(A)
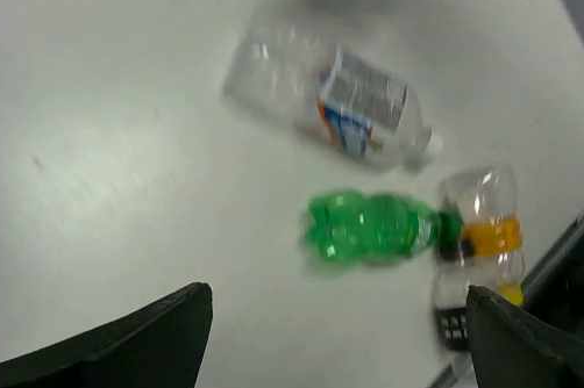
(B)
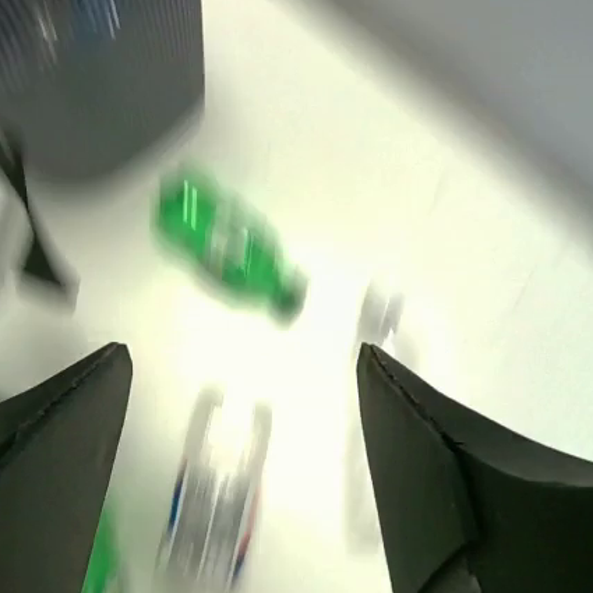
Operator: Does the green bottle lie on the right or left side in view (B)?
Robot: Left.
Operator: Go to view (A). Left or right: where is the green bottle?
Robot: Right.
